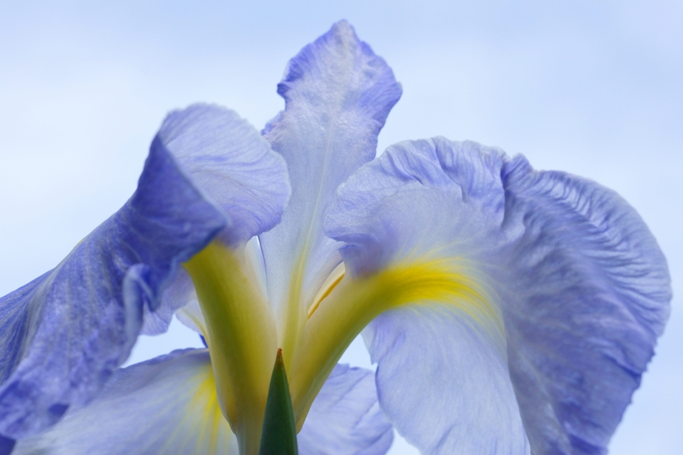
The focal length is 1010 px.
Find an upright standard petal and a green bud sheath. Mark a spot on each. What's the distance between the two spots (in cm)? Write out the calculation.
Upright standard petal: pixel (320, 158), depth ≈ 17.3 cm
Green bud sheath: pixel (279, 416), depth ≈ 14.8 cm
Offset in the image plane ≈ 4.0 cm
Depth offset = 17.3 − 14.8 = 2.5 cm
Straight-line distance = √(offset in the image plane² + depth offset²) = √(4.0² + 2.5²) = 4.7 cm
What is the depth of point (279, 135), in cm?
17.2
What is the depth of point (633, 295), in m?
0.151
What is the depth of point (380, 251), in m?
0.171
